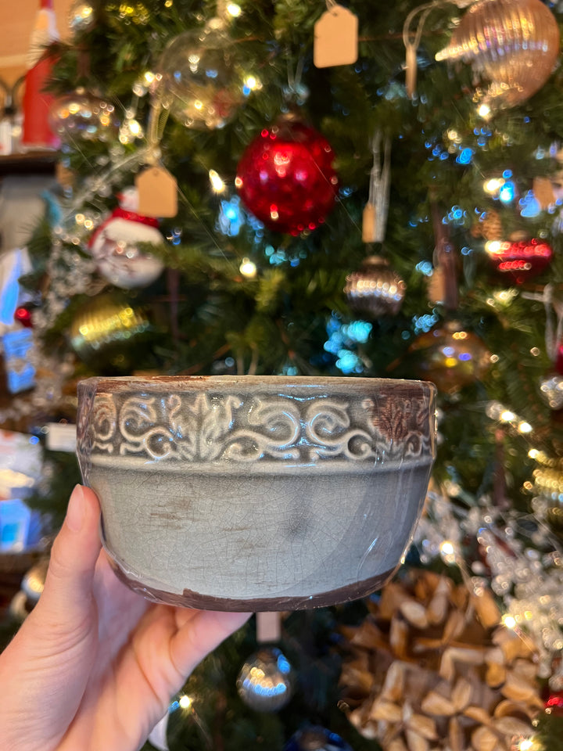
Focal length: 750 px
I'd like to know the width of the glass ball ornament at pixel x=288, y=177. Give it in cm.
The breadth of the glass ball ornament at pixel x=288, y=177 is about 9 cm.
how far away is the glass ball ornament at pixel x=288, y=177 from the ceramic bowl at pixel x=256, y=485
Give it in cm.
The distance of the ceramic bowl at pixel x=256, y=485 from the glass ball ornament at pixel x=288, y=177 is about 34 cm.
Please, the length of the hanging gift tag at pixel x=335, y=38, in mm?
A ruler laid along the hanging gift tag at pixel x=335, y=38 would read about 52 mm.
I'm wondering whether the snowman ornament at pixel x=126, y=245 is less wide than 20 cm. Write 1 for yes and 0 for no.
1
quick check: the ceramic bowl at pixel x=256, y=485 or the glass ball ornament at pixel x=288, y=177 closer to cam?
For the ceramic bowl at pixel x=256, y=485 versus the glass ball ornament at pixel x=288, y=177, closer to the camera is the ceramic bowl.
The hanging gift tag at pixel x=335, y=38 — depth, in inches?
Looking through the camera, the hanging gift tag at pixel x=335, y=38 is about 25 in away.
